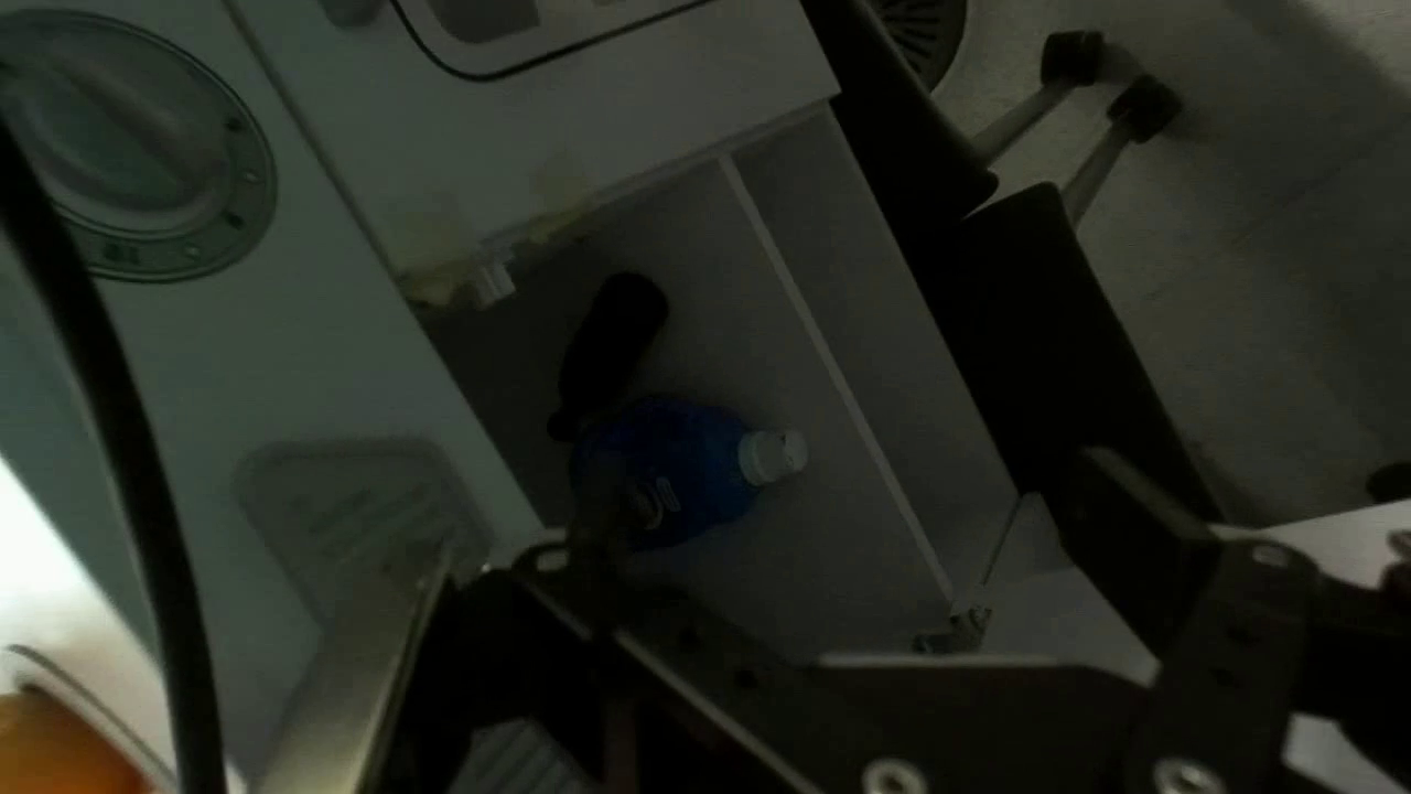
The physical width of the black bottle at 610,344 comes out to 3.8 centimeters.
The camera's distance to the black bottle at 610,344 comes out to 40.8 centimeters.
Looking through the camera, the blue bottle at 695,468 is about 38.7 centimeters away.
